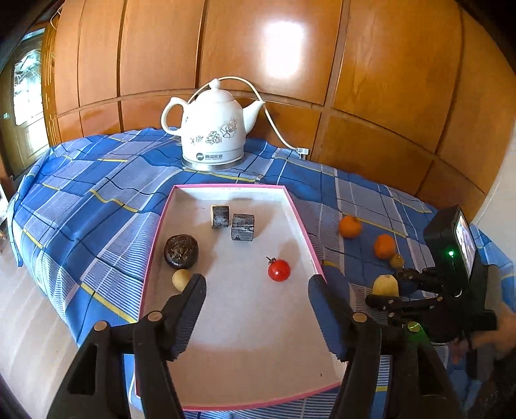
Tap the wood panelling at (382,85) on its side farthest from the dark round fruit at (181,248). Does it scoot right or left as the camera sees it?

Left

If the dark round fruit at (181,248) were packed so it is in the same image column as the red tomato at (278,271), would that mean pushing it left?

No

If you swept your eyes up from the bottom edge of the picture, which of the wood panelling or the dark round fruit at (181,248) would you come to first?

The dark round fruit

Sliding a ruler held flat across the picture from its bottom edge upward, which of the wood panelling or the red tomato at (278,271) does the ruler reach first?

The red tomato

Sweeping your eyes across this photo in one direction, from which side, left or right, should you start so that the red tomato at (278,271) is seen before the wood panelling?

Left

